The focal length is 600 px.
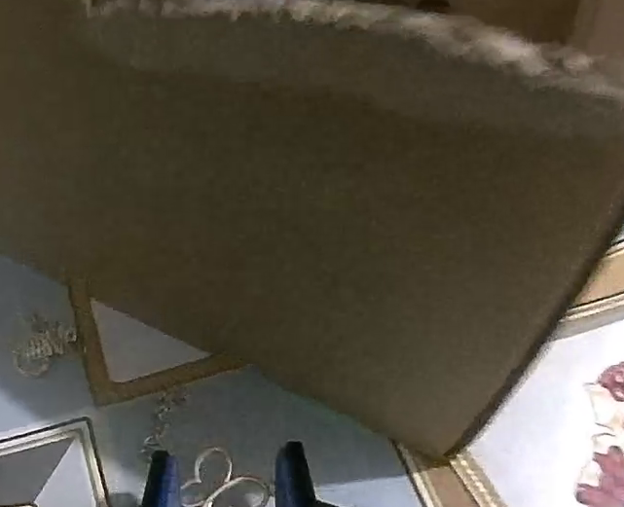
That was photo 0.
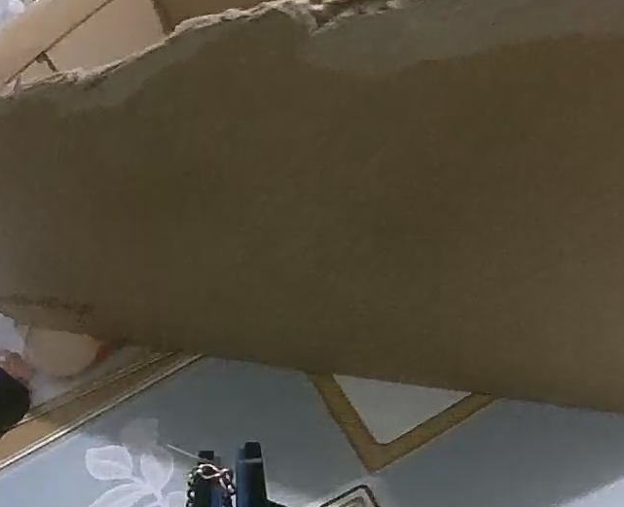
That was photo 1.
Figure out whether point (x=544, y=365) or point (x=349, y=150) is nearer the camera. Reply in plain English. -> The nearer to the camera, of point (x=349, y=150) and point (x=544, y=365), is point (x=349, y=150).
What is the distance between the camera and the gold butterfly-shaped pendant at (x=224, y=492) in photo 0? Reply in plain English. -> Looking through the camera, the gold butterfly-shaped pendant at (x=224, y=492) in photo 0 is about 0.136 meters away.
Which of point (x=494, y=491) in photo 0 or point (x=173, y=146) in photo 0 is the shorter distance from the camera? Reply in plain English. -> For point (x=494, y=491) in photo 0 versus point (x=173, y=146) in photo 0, closer to the camera is point (x=173, y=146) in photo 0.
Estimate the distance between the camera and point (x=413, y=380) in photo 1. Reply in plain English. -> The camera is separated from point (x=413, y=380) in photo 1 by 0.159 meters.
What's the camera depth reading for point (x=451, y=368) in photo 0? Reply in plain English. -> As far as I can tell, point (x=451, y=368) in photo 0 is 0.110 meters from the camera.
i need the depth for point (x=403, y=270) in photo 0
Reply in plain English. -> As far as I can tell, point (x=403, y=270) in photo 0 is 0.095 meters from the camera.
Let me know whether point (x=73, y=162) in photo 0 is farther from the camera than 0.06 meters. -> Yep
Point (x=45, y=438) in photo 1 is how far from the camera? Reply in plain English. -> Point (x=45, y=438) in photo 1 lies at roughly 0.193 meters from the camera.
